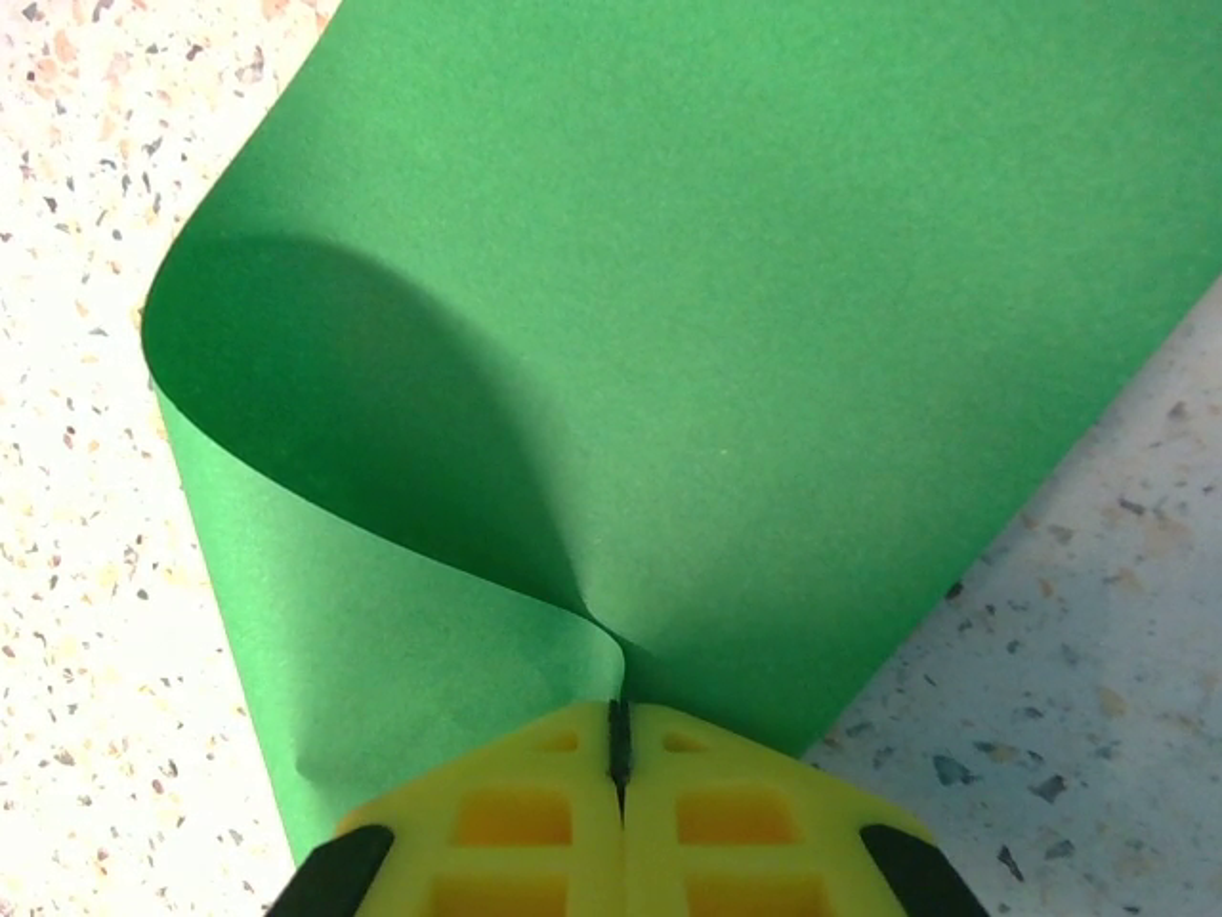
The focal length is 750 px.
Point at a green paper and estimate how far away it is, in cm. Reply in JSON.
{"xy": [604, 339], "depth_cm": 8.7}
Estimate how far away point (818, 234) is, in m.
0.078
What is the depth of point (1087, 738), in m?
0.079
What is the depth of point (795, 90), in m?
0.077
